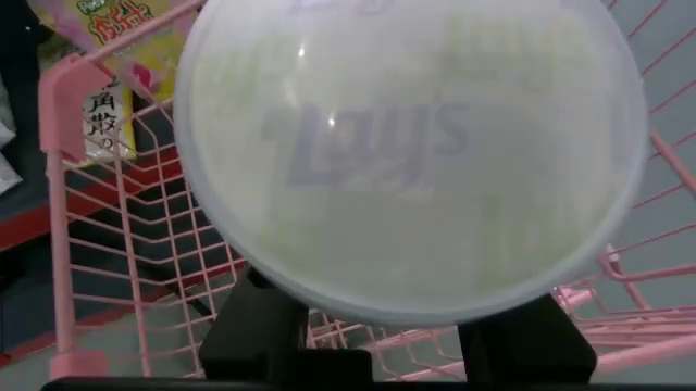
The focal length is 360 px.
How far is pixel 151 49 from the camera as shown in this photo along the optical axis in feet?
1.43

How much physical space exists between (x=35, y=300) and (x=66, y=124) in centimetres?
86.3

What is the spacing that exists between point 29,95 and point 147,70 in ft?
0.86

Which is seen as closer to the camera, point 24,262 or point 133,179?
point 133,179

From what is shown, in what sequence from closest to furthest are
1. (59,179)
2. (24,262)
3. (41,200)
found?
(59,179) < (41,200) < (24,262)

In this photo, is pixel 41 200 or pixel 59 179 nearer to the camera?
pixel 59 179

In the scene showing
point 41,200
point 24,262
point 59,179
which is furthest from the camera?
point 24,262

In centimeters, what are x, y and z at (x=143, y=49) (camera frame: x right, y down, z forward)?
(-24.9, -18.1, 43.4)

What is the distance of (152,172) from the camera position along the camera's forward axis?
0.51 meters

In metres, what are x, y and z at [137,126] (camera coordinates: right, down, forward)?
(-0.301, -0.103, 0.513)

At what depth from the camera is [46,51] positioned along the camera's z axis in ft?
1.86

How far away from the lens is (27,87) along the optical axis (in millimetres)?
567

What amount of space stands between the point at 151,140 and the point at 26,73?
28.0 centimetres

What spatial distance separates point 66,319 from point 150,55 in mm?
346

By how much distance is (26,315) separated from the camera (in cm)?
87.3

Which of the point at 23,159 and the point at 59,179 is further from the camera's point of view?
the point at 23,159

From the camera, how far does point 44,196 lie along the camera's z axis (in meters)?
0.50

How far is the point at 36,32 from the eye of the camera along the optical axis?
576 millimetres

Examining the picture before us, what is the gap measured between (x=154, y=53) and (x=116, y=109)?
0.12 metres

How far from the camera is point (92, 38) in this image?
41.9 cm

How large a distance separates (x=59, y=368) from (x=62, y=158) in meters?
0.15

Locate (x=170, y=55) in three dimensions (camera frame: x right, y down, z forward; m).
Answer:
(-0.223, -0.179, 0.448)

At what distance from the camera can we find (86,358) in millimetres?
216
